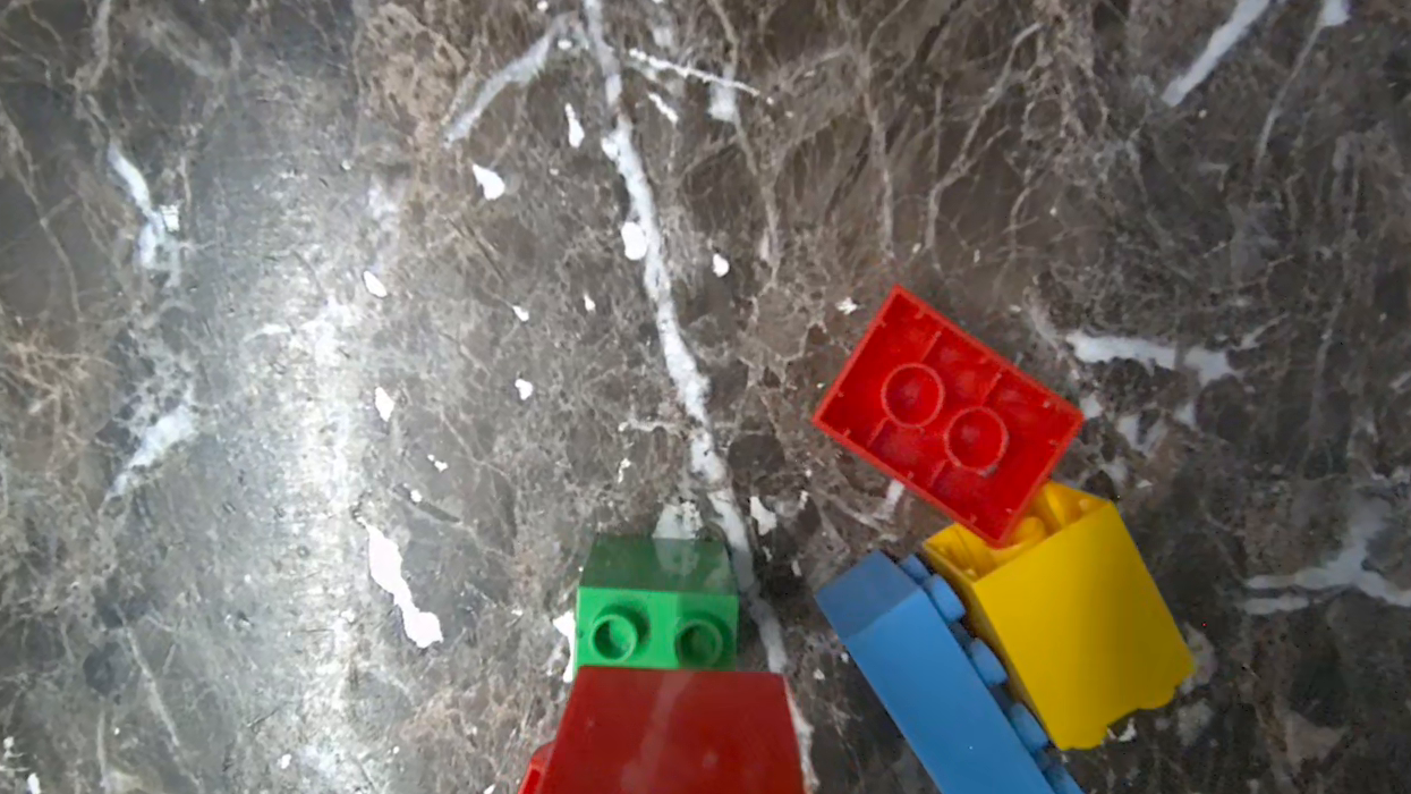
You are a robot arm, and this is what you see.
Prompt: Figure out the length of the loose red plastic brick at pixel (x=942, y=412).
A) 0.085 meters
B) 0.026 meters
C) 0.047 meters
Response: C)

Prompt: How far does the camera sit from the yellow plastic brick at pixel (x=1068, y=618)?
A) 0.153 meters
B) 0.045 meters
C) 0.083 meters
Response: A)

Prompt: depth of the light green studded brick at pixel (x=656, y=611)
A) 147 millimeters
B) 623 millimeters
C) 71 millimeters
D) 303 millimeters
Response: A)

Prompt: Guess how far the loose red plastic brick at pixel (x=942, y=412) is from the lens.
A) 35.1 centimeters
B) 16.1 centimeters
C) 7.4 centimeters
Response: B)

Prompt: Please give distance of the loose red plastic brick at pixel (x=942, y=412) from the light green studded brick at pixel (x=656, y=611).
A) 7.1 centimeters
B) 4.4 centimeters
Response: A)

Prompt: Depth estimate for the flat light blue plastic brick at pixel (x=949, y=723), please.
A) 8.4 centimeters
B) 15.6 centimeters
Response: B)

